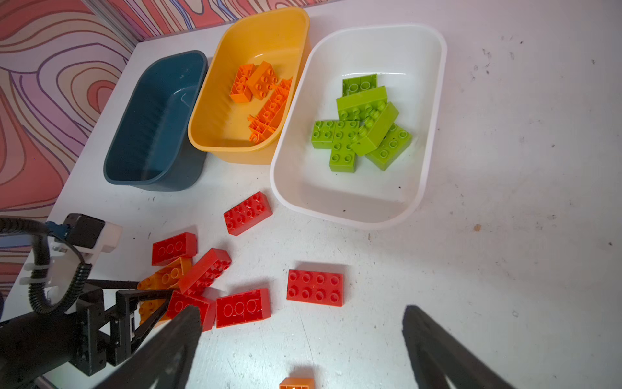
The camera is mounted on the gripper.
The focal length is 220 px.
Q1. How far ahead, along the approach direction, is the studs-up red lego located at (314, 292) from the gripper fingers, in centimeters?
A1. approximately 10.9 centimetres

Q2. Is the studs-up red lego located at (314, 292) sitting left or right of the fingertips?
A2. right

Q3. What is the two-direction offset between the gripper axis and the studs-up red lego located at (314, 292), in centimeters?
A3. 2.0 centimetres to the right and 11.5 centimetres down

